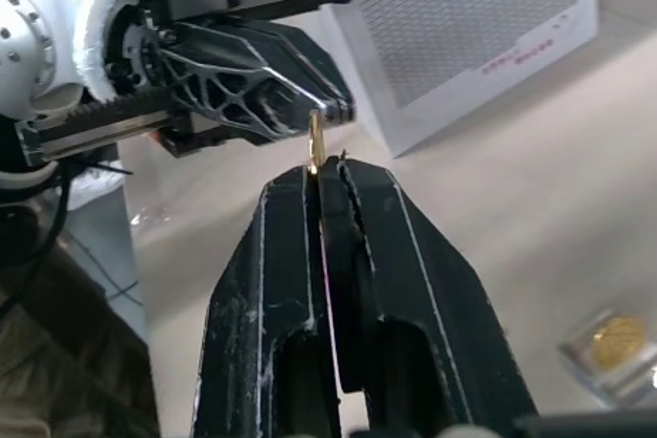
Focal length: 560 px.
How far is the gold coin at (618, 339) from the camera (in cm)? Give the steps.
True size: about 2.5 cm
Edge pixels: (592, 353), (643, 327)
Apparent size = sqrt((643 - 592)^2 + (353 - 327)^2) = 57 px
Depth = focal length * true size / apparent size = 560 * 2.5 / 57 = 24.6 cm
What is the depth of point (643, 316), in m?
0.257
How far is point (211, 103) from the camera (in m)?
0.158
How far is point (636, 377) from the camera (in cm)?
23.9
